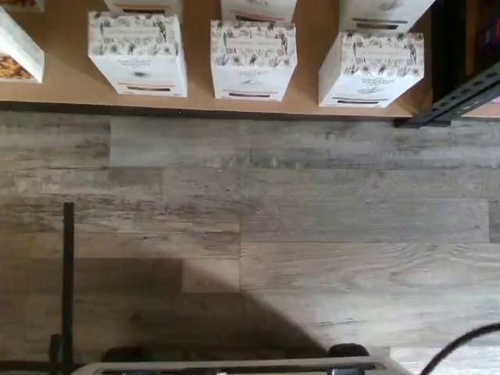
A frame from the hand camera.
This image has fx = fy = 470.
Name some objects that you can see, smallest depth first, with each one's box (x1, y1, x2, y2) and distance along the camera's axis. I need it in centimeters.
white snack box: [88, 12, 188, 97], 65.5 cm
white snack box: [211, 21, 298, 102], 66.3 cm
white snack box: [319, 30, 424, 108], 66.7 cm
white snack box: [0, 7, 45, 83], 74.1 cm

